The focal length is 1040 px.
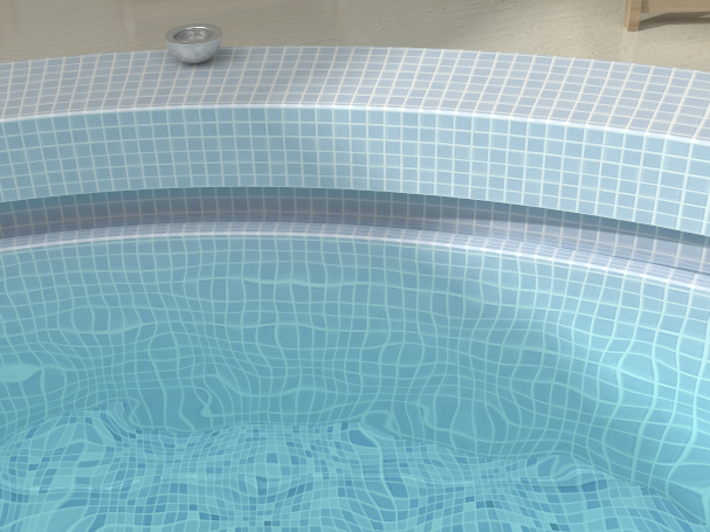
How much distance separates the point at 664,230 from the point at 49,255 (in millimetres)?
1389

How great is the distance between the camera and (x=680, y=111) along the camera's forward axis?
2175 millimetres

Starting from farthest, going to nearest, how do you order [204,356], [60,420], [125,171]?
1. [125,171]
2. [204,356]
3. [60,420]

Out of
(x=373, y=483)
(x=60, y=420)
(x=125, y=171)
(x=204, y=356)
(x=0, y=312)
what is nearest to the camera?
(x=373, y=483)

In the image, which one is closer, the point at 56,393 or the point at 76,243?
the point at 56,393

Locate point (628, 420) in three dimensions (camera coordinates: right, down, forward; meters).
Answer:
(0.49, 0.28, 1.90)

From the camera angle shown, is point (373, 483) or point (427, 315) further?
point (427, 315)

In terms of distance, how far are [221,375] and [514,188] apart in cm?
75

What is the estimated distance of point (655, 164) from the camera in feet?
6.97

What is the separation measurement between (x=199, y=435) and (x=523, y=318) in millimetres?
717

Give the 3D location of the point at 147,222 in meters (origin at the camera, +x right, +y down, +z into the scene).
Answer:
(-0.51, -0.11, 2.51)

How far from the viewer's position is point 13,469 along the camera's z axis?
1.80 m

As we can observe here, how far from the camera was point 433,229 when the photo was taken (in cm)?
246

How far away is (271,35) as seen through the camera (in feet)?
9.30

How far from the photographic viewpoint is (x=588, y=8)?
9.61 feet

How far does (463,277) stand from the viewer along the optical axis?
7.50ft

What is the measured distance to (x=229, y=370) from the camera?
6.65 feet

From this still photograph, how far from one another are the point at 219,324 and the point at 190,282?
0.59 ft

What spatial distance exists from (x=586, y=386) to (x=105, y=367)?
0.93m

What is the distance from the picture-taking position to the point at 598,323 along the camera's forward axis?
2139mm

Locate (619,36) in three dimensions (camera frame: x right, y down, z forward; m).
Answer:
(0.68, -0.59, 2.75)

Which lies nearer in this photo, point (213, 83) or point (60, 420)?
point (60, 420)

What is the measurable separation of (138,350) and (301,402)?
0.38 meters
